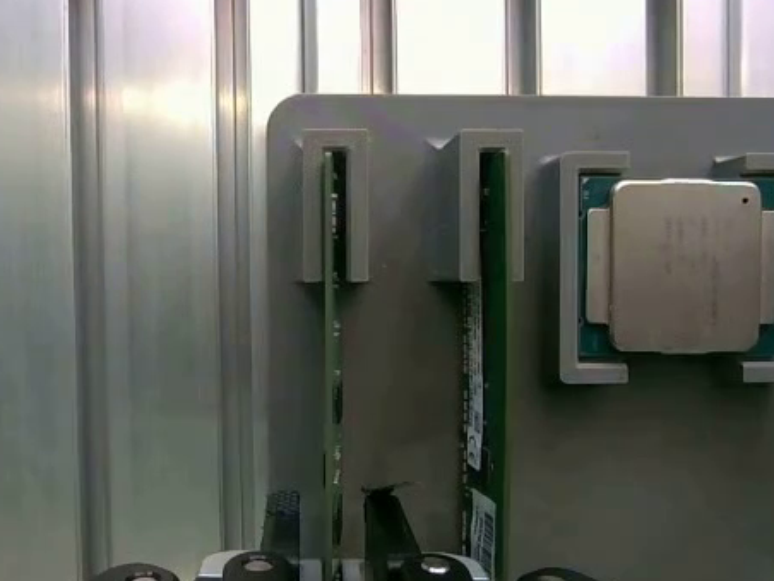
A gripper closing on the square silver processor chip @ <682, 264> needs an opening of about 0.038 meters.
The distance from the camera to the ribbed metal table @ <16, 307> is 0.183 meters.
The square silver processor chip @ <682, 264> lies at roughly 0.166 meters from the camera.
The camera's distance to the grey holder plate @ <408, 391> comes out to 0.179 meters.
